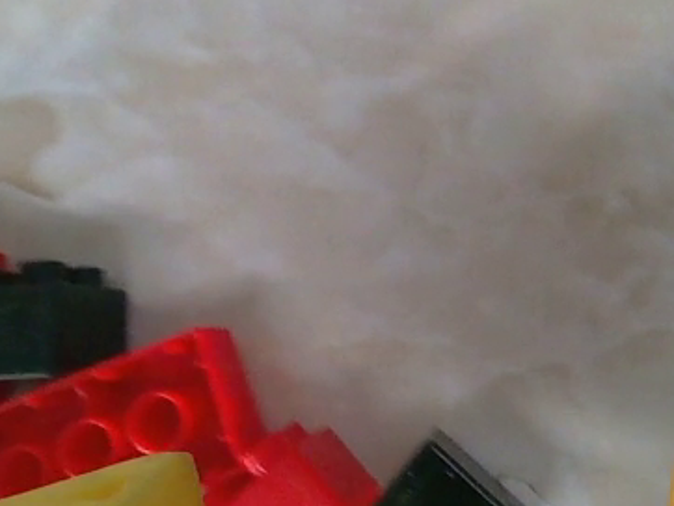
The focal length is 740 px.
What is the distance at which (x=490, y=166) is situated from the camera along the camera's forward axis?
0.571 feet

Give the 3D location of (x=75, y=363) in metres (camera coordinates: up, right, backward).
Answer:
(-0.023, -0.055, -0.166)

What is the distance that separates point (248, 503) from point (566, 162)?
0.103 metres

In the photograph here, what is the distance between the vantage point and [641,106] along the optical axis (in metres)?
0.168

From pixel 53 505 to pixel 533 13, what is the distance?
5.89 inches

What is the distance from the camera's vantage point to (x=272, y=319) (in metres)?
0.182

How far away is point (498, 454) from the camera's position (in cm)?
16.7

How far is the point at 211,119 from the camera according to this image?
0.626 feet

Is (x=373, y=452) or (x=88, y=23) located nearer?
(x=373, y=452)

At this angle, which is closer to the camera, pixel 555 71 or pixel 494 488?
pixel 494 488

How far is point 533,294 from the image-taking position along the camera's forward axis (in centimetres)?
16.9

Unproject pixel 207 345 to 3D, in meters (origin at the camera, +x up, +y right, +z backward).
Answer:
(-0.019, -0.027, -0.161)

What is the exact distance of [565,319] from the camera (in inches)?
6.56

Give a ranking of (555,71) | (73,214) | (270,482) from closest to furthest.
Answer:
1. (270,482)
2. (555,71)
3. (73,214)

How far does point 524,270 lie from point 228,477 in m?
0.079

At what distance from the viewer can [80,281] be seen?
6.98 inches

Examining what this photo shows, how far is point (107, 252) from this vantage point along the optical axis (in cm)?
19.3

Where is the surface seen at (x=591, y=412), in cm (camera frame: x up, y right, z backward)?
(-3.6, 5.8, -16.3)

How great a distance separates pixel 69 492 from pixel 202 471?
0.257 feet

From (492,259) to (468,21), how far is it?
6.0cm

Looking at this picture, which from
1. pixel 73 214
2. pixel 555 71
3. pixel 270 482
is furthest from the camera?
pixel 73 214

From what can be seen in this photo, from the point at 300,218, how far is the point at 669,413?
0.098 m

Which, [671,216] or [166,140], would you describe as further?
[166,140]
